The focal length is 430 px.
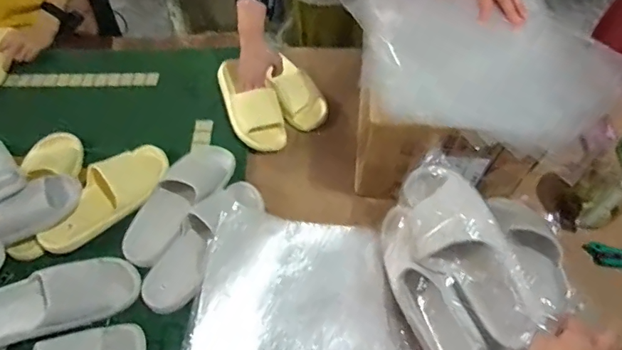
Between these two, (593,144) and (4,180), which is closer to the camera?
(4,180)

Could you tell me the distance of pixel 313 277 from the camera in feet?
2.454

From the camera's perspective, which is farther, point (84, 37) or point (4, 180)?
point (84, 37)

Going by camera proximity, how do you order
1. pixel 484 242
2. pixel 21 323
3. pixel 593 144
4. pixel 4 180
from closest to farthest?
pixel 484 242
pixel 21 323
pixel 4 180
pixel 593 144

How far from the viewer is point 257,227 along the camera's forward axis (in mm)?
757

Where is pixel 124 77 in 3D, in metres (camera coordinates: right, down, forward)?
(-0.427, -0.224, 0.994)

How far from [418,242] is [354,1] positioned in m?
0.430

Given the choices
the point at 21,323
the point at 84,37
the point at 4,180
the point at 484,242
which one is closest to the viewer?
the point at 484,242

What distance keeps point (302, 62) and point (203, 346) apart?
64.8 cm

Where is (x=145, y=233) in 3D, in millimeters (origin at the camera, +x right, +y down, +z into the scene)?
(-292, 104, 765)

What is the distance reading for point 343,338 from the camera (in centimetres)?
69.3

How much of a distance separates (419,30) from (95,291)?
2.268ft

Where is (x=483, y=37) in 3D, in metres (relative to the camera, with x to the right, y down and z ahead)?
(0.293, -0.234, 0.735)

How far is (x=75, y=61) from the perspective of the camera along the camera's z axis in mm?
1004

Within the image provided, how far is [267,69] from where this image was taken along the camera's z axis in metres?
0.893

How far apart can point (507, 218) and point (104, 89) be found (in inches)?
35.28

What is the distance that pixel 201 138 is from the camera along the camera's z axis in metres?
0.896

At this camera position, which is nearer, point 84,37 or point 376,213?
point 376,213

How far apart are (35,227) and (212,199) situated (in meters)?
0.293

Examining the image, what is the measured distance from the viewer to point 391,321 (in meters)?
0.715

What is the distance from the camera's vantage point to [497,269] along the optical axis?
559 mm

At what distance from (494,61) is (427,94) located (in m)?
0.120

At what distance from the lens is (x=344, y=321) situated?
711 millimetres
